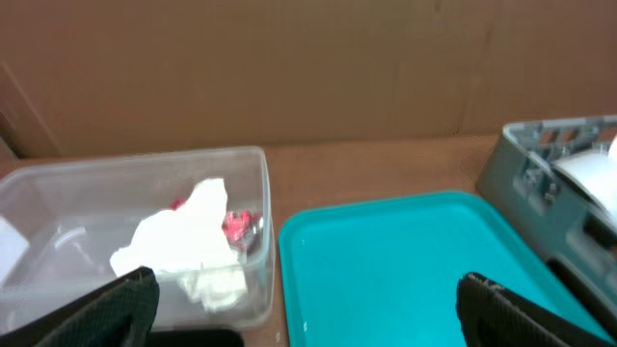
1. Which direction, left or right, aligns the end effector with the teal tray seen at (378, 255)? Use a full sentence.
Relative to the end effector, the teal tray seen at (378, 255) falls on the right.
2. Which direction, left or right, aligns the end effector with the white napkin seen at (178, 244)? Use a full sentence.
Relative to the end effector, the white napkin seen at (178, 244) falls on the left.
3. Please tell me the depth of the teal tray seen at (378, 255) as seen from the camera. No need to be exact. Use a full sentence.
Seen from the camera, the teal tray seen at (378, 255) lies at a depth of 40 centimetres.
